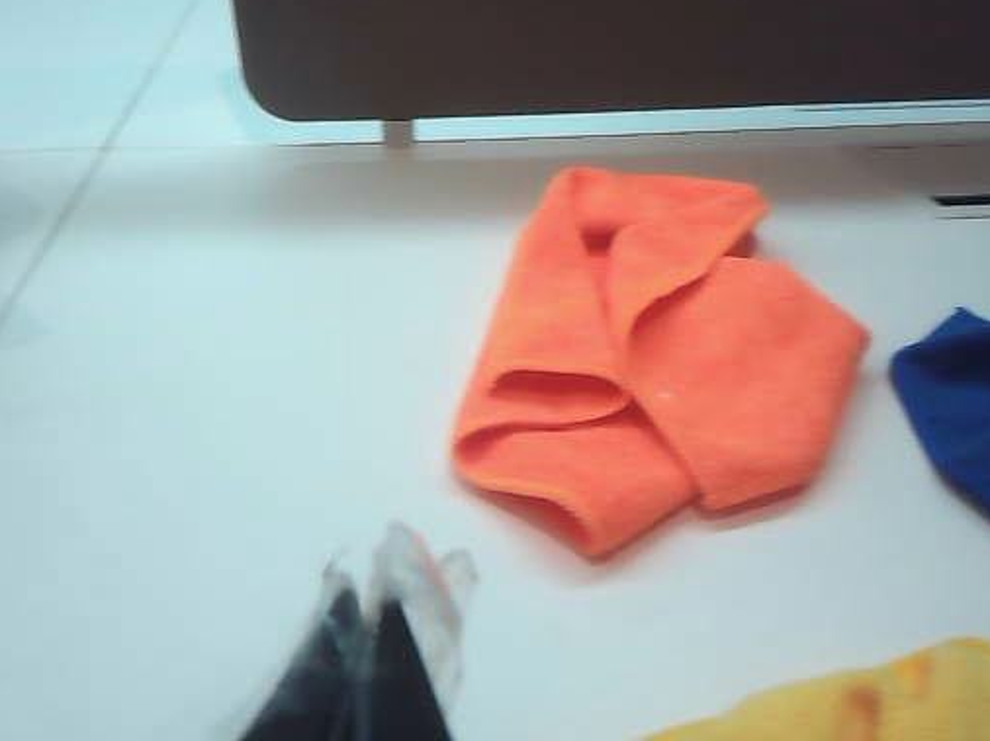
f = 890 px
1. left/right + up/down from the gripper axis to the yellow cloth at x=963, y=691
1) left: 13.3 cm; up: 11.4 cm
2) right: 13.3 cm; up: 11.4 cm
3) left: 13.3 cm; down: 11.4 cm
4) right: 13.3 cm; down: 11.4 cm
4
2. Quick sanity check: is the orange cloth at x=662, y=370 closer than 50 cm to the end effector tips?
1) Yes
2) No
1
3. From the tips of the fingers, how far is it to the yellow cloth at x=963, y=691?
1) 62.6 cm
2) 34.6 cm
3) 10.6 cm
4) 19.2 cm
4
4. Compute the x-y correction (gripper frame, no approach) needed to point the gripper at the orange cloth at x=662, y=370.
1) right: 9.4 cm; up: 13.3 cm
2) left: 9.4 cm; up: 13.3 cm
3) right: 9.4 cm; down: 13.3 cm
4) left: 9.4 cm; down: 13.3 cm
3
